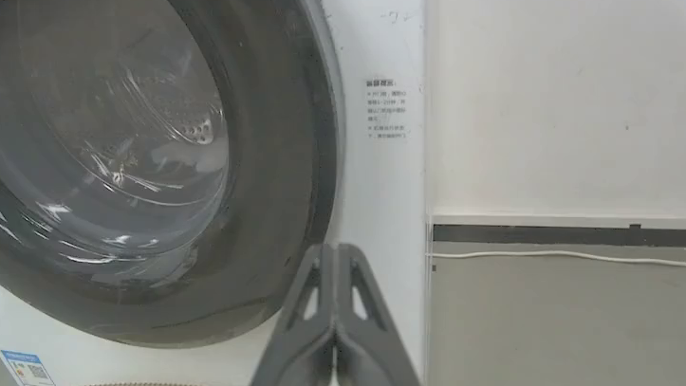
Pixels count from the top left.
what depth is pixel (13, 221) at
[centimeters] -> approx. 51.1 cm
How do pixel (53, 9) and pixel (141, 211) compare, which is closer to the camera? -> pixel (53, 9)
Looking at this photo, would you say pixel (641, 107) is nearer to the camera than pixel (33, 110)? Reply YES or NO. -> NO
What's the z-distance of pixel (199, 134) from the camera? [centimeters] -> approx. 47.2 cm
